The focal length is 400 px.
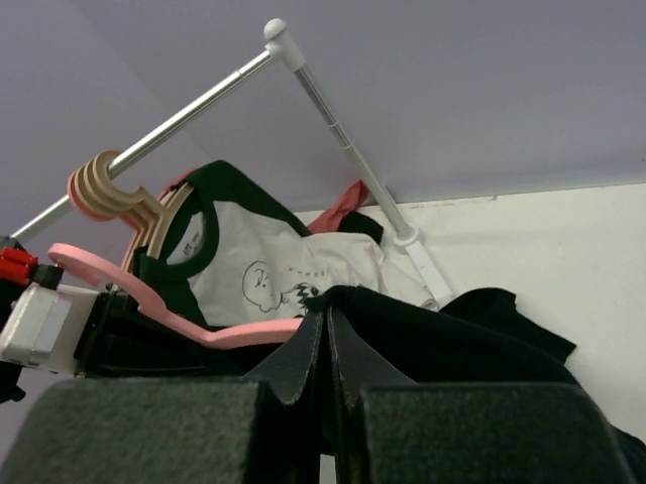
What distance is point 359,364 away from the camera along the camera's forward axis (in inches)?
3.25

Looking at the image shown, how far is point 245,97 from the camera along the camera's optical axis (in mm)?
833

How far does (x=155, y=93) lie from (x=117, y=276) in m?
0.85

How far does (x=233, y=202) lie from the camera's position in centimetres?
73.5

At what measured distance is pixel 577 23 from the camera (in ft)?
1.66

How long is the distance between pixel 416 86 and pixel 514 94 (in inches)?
6.09

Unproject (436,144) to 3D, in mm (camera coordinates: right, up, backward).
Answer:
(200, 196, -750)

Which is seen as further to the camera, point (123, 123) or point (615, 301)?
point (123, 123)

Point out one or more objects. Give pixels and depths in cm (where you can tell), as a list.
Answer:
- hanger (151, 297)
- t-shirt (444, 343)
- white printed shirt (293, 272): 77.3 cm

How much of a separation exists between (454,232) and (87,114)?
78.6 centimetres

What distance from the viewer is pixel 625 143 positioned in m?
0.61

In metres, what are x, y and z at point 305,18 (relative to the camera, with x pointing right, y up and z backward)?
(-0.042, 0.375, -0.642)

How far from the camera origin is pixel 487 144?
2.314 ft

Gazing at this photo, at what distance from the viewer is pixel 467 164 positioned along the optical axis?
758mm

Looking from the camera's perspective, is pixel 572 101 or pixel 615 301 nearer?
pixel 615 301

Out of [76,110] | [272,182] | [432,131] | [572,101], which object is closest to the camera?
[572,101]

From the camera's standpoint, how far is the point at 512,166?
72.4 cm

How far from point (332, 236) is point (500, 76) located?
1.327ft
